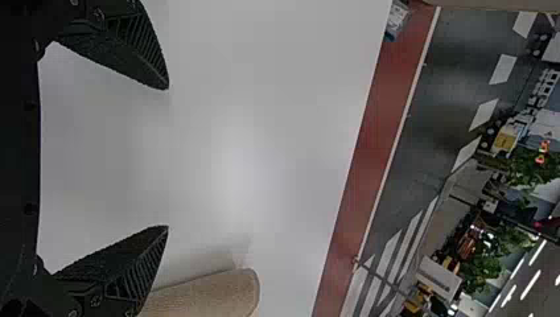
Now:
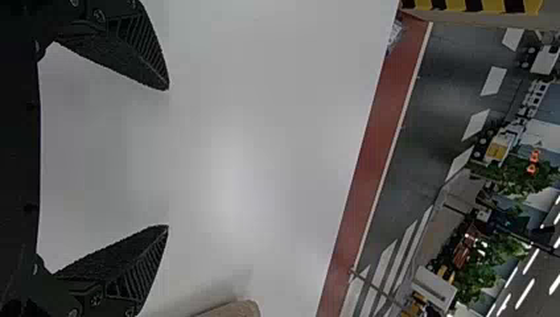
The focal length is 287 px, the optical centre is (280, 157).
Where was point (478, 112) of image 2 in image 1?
[486, 102]
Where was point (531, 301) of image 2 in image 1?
[536, 293]
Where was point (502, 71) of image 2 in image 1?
[512, 60]
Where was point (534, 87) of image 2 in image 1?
[545, 76]
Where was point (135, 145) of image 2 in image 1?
[119, 105]
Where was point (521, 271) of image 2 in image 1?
[527, 262]
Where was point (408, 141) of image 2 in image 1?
[414, 131]
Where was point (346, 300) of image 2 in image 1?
[350, 289]
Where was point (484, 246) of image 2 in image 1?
[489, 237]
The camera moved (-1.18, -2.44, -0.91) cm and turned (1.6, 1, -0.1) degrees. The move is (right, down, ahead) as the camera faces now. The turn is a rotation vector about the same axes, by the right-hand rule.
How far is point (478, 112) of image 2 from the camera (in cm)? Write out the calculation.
Match in image 1: (486, 102)
Lens distortion: small
Without the rotation = (486, 102) rotated by (-1.6, -1, 0.1) degrees = (478, 111)
Disparity in y = 111 - 112 = -1 px, too small to triangulate
Estimated depth ≈ 595.4 cm
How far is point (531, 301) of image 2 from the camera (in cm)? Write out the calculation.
Match in image 1: (536, 293)
Lens distortion: small
Without the rotation = (536, 293) rotated by (-1.6, -1, 0.1) degrees = (530, 301)
Disparity in x = 530 - 531 = -1 px, too small to triangulate
Estimated depth ≈ 804.7 cm
